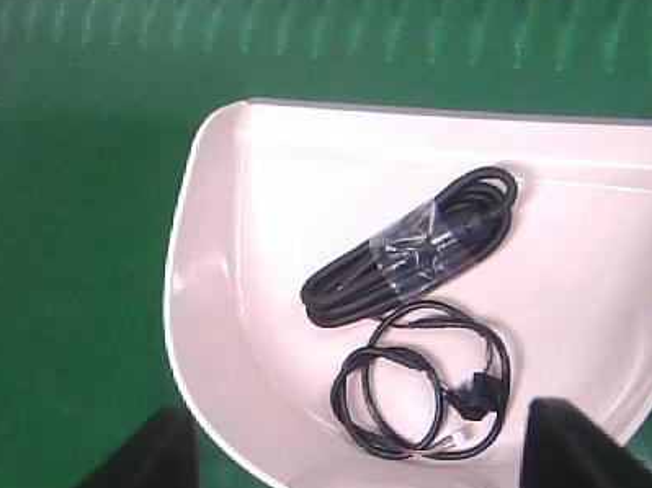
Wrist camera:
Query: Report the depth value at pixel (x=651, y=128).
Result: 0.315 meters
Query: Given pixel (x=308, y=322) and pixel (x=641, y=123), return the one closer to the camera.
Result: pixel (x=641, y=123)
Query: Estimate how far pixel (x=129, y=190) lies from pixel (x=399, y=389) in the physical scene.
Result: 0.178 meters
